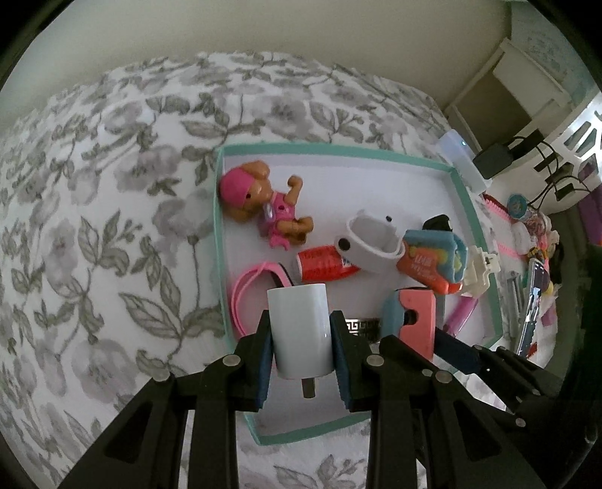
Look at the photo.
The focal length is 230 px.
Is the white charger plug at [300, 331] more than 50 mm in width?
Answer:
no
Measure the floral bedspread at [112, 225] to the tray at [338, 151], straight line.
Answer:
~227 mm
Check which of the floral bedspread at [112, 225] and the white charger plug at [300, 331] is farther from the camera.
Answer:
the floral bedspread
